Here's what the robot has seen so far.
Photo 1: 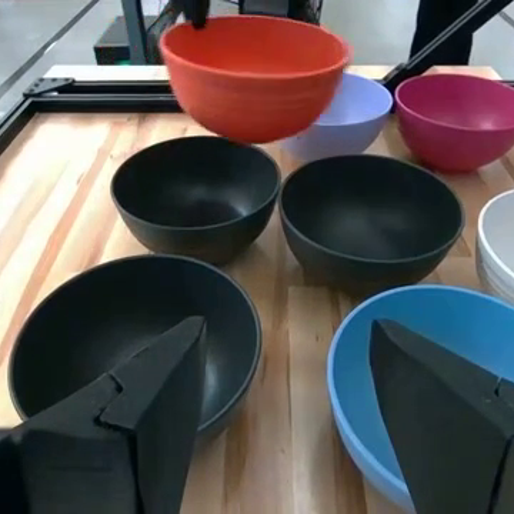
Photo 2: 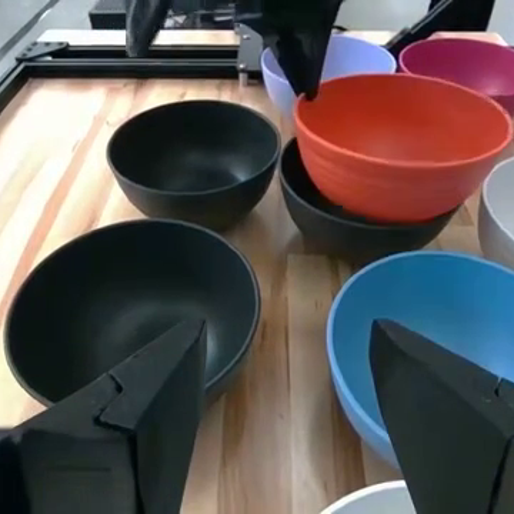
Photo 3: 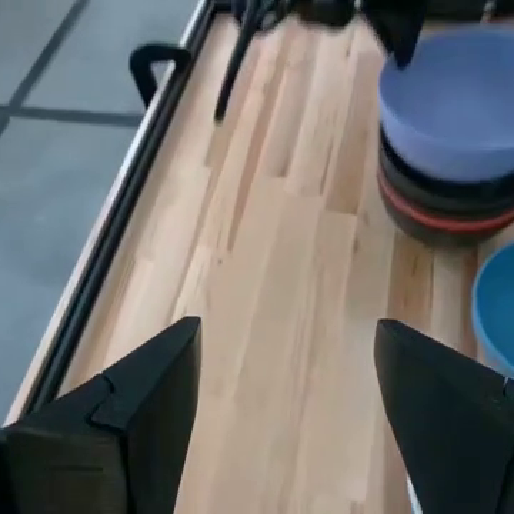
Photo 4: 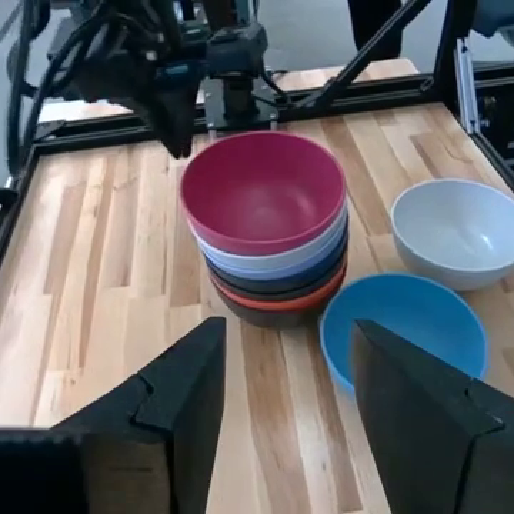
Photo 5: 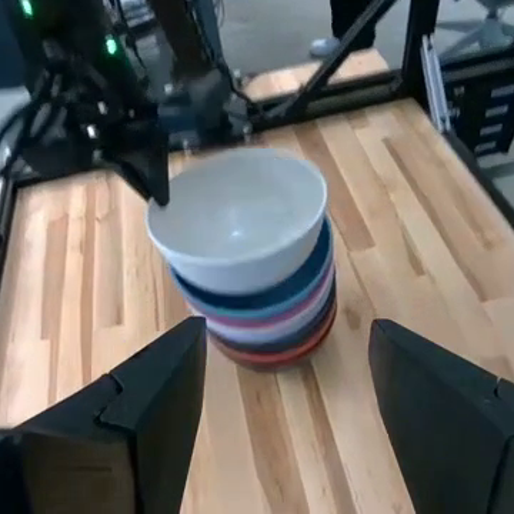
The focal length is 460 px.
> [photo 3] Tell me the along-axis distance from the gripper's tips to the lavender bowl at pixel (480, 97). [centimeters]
The lavender bowl at pixel (480, 97): 32.5cm.
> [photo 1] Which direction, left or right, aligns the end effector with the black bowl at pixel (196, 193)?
I'd say left.
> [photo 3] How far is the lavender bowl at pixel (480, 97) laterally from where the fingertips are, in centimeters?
Approximately 18.4cm right.
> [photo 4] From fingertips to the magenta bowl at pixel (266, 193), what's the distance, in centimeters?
My estimate: 37.6cm.
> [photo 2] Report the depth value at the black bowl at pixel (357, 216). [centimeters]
33.6cm, roughly.
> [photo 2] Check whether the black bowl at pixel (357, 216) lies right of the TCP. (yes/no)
Yes
